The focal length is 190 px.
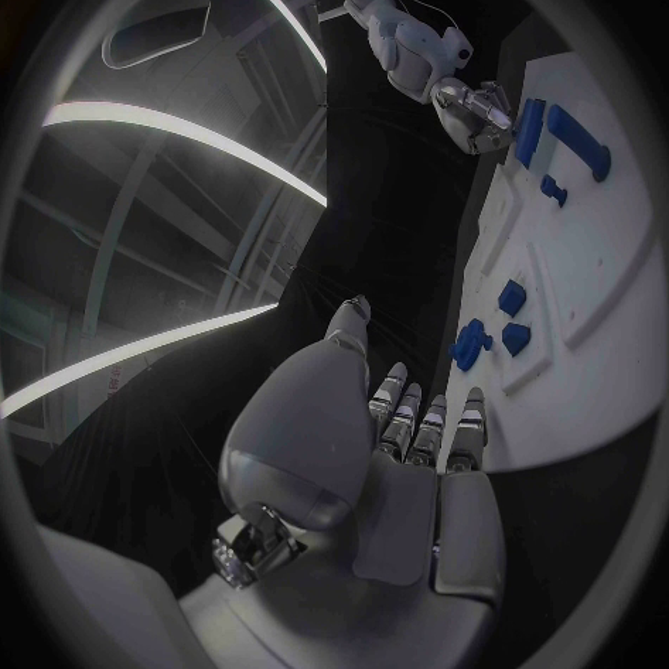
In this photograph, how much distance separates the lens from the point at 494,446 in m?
0.097

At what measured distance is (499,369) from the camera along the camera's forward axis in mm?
123

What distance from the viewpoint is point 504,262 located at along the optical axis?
0.524 feet

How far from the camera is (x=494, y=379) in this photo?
12.7cm

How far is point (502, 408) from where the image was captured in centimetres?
10.3

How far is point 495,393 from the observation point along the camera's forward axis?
0.119 m

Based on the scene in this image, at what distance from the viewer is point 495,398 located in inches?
4.60

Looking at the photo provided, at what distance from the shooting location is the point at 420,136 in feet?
2.801

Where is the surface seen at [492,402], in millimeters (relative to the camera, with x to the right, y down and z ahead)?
(126, 44, 119)

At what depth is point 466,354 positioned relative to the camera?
0.625 ft
